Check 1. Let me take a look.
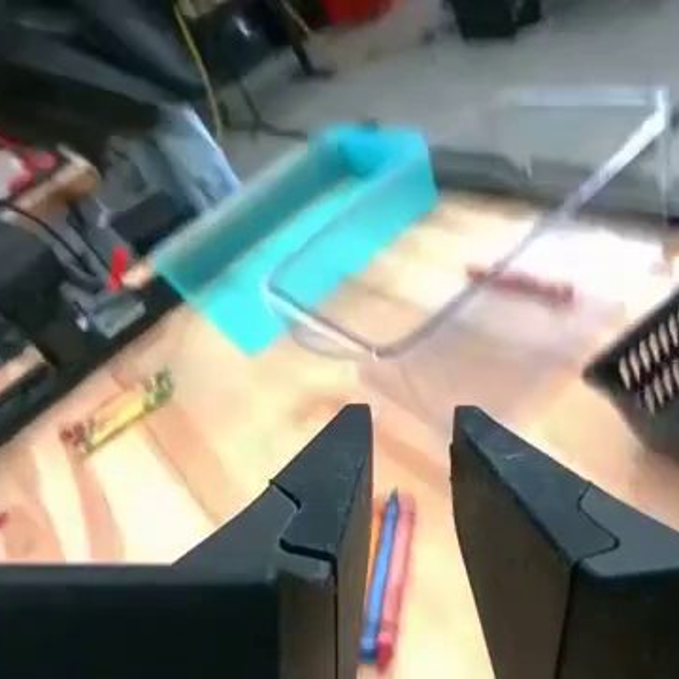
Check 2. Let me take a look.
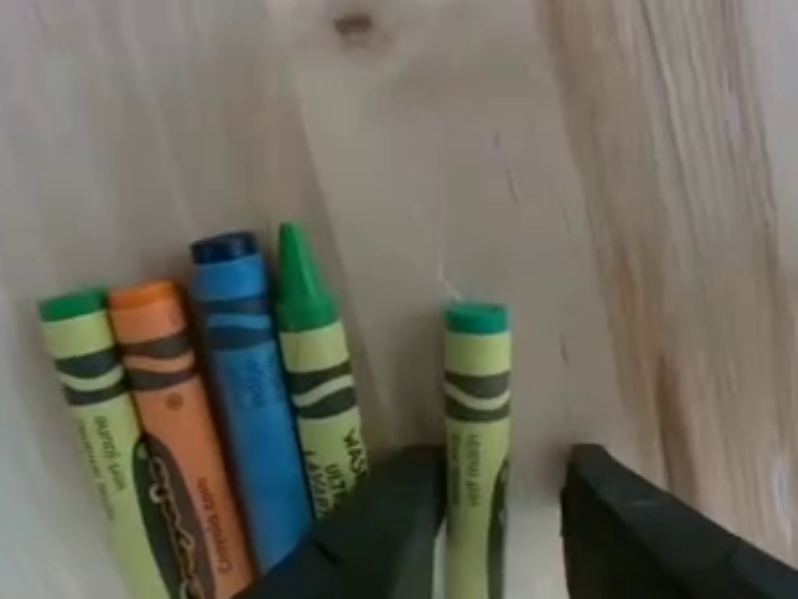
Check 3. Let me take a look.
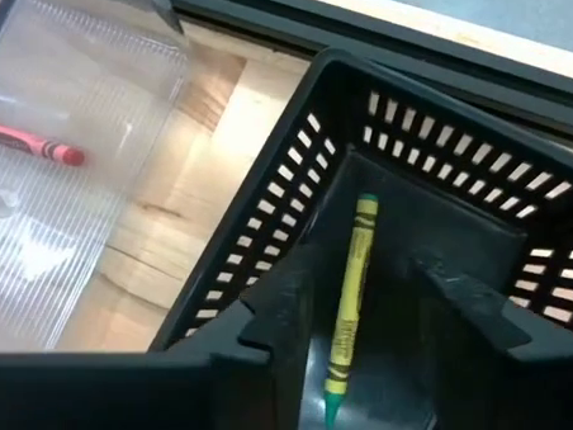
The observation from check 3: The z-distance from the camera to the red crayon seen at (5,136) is 20.6 cm.
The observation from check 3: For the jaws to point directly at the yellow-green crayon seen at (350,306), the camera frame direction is down.
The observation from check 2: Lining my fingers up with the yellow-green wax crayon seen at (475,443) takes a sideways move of 0.6 cm left.
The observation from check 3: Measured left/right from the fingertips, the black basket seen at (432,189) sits 3.4 cm right.
